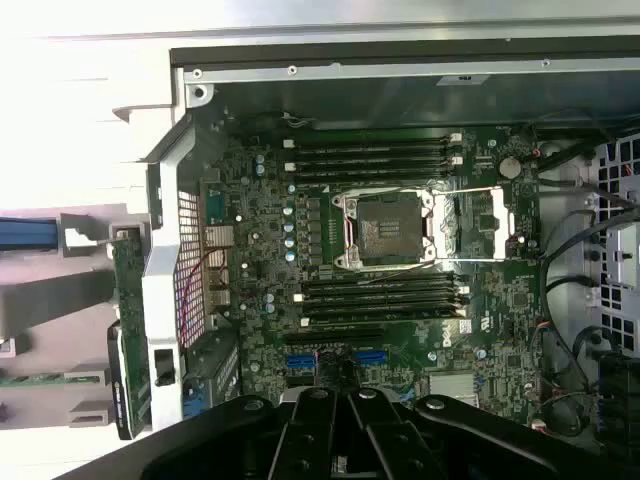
farther item, the gpu at x=128, y=310 vs the open processor socket at x=386, y=227: the open processor socket
deeper object, the surface at x=400, y=146 vs the surface at x=474, y=454: the surface at x=400, y=146
sensor-to-surface at x=597, y=176 distance: 0.374 m
